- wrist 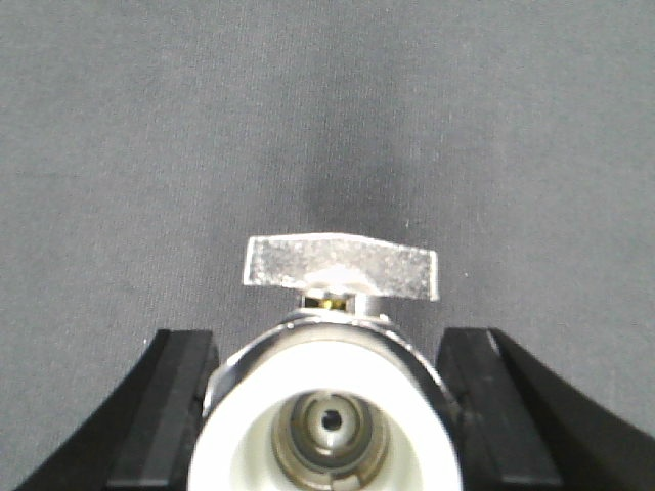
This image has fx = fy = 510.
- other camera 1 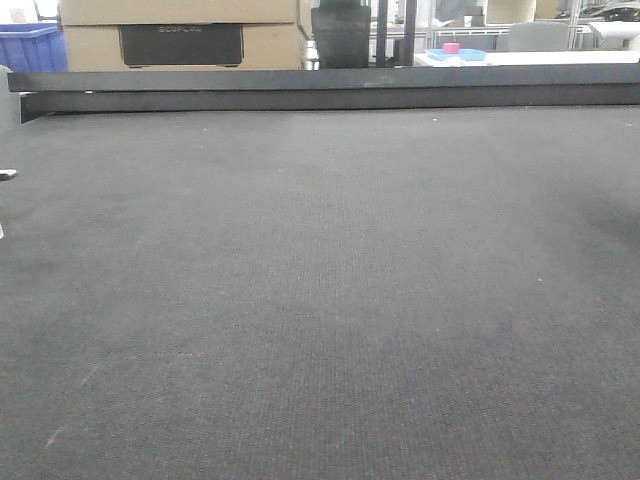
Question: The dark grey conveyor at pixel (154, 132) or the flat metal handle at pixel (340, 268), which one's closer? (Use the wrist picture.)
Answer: The flat metal handle

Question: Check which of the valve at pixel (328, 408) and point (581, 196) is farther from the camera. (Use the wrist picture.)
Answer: Point (581, 196)

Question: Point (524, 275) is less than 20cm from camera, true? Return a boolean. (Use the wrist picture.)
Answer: False

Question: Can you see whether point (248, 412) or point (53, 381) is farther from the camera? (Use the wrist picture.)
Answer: Point (53, 381)

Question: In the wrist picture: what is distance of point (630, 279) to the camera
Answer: 31.5cm

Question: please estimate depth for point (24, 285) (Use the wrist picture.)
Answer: 30.9cm

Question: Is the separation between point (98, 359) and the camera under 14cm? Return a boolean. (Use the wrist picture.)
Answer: False

